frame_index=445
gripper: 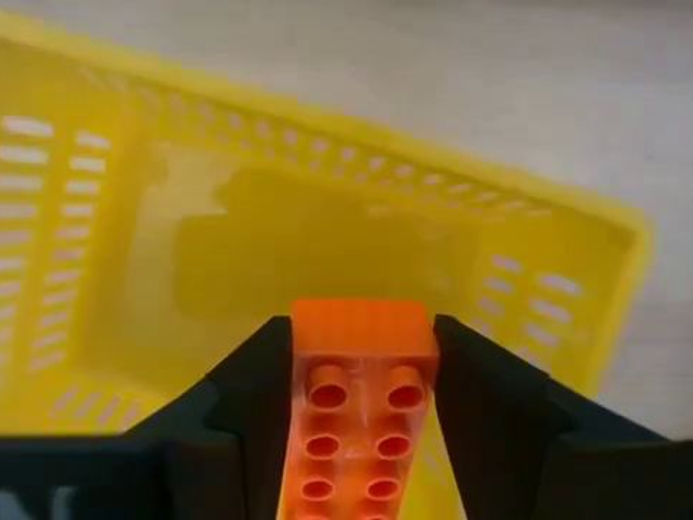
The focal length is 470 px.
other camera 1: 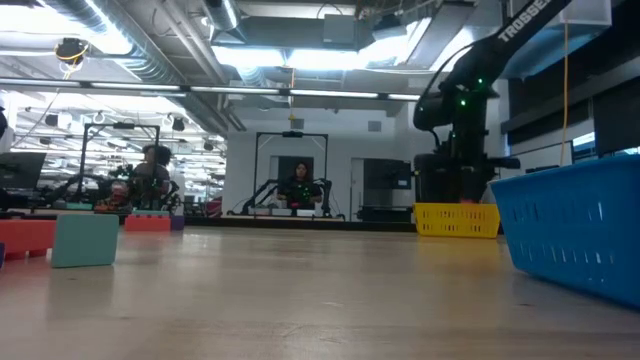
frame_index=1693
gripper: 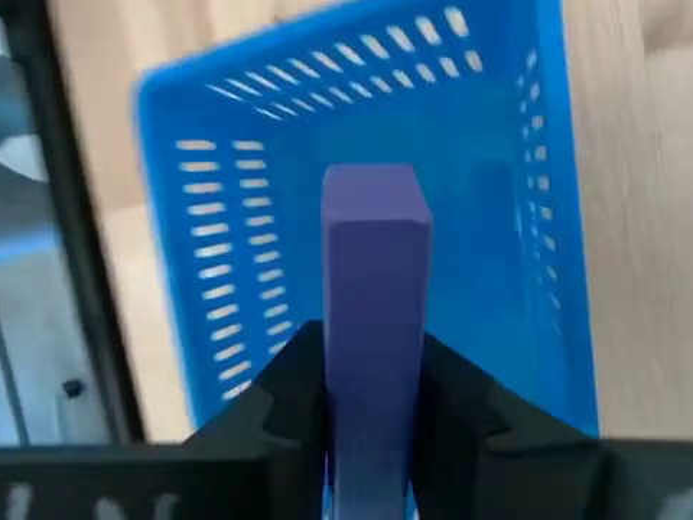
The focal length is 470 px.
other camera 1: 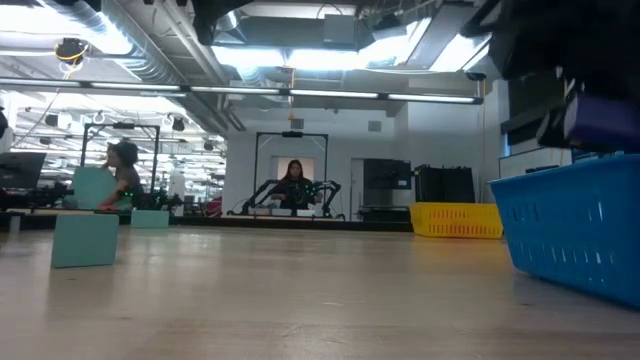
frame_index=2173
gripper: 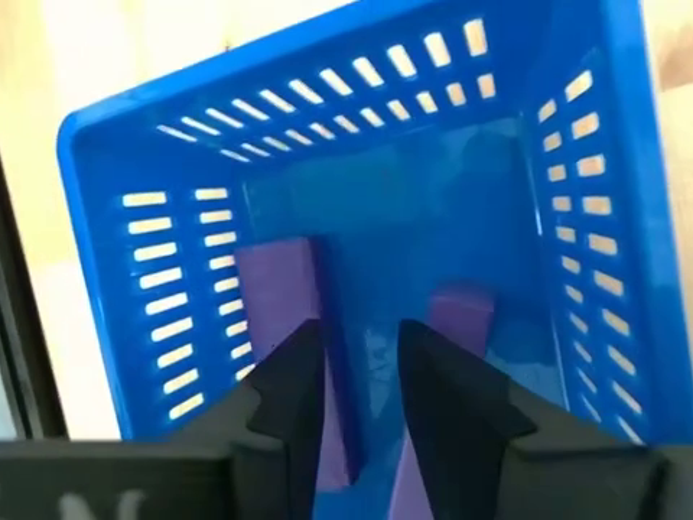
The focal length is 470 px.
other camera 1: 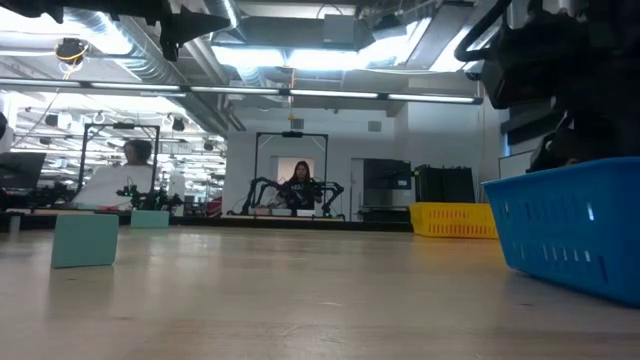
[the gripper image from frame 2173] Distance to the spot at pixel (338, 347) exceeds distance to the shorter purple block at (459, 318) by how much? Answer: 0.029 meters
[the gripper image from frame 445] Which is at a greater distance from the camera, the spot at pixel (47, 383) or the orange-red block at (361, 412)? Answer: The spot at pixel (47, 383)
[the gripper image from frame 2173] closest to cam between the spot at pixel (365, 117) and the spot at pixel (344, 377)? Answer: The spot at pixel (365, 117)
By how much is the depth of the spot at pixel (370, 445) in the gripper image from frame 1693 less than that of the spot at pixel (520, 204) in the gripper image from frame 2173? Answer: 0.046 meters
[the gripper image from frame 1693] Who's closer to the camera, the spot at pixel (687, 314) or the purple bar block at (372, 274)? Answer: The purple bar block at (372, 274)
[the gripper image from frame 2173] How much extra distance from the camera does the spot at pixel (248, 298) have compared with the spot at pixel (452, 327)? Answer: 0.024 meters
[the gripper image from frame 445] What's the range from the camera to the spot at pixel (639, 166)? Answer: 0.154 meters
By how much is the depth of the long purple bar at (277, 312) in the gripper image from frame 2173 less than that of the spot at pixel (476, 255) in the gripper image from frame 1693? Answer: 0.024 meters
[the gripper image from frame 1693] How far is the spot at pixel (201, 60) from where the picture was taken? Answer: 0.125 meters
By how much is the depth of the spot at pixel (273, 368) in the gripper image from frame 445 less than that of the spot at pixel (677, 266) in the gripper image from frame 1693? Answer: 0.056 meters
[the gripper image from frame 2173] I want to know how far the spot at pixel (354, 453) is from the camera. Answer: 0.140 meters
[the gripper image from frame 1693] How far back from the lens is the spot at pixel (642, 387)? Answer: 0.140 meters
